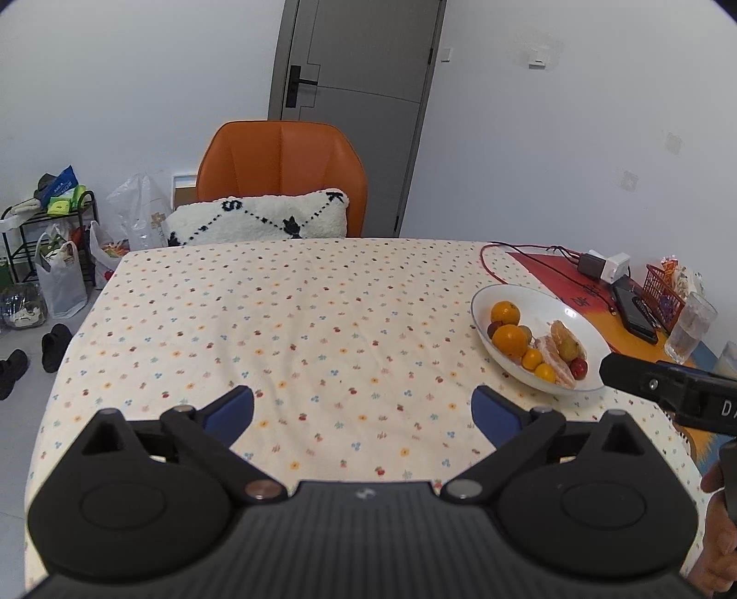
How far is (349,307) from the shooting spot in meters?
0.418

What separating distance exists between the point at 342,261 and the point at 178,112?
1.538m

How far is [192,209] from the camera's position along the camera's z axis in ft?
2.314

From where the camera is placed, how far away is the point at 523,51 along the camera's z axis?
3.247 ft

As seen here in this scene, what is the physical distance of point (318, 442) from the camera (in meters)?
0.257

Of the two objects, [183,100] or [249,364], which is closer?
[249,364]

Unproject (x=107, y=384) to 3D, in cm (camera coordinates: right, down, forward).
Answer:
(-24.2, 7.2, 24.9)

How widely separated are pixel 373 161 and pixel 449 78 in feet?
2.173

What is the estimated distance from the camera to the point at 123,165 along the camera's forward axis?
1370 mm

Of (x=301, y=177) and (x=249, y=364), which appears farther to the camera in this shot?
(x=301, y=177)

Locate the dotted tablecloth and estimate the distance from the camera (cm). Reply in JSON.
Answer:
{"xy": [276, 332], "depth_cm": 35.7}

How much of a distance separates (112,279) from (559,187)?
1.263 metres

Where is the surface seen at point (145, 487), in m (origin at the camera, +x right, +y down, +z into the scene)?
(-0.044, 0.036, 0.052)

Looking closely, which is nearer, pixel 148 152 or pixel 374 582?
pixel 374 582

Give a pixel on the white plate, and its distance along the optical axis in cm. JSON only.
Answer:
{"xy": [544, 300], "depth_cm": 44.8}

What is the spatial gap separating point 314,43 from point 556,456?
6.270 feet

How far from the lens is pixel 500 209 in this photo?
1303 mm

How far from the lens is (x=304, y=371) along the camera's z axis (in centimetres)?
31.8

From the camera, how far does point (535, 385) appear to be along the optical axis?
0.316 m
